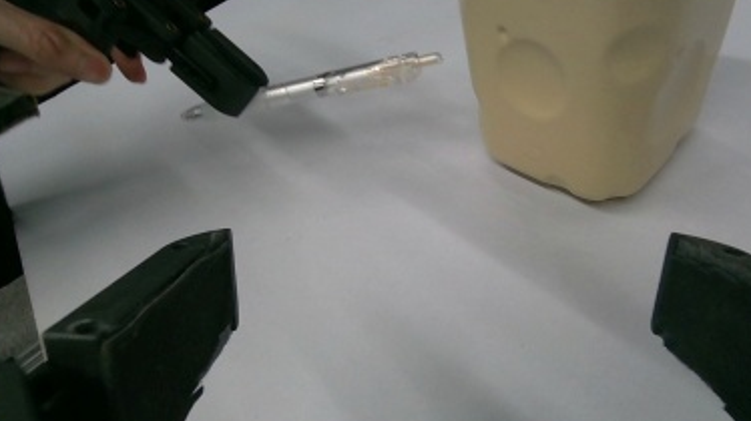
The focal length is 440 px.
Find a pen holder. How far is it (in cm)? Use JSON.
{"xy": [593, 43], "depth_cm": 13.6}
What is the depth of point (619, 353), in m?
0.149
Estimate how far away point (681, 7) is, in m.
0.128
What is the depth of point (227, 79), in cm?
22.1
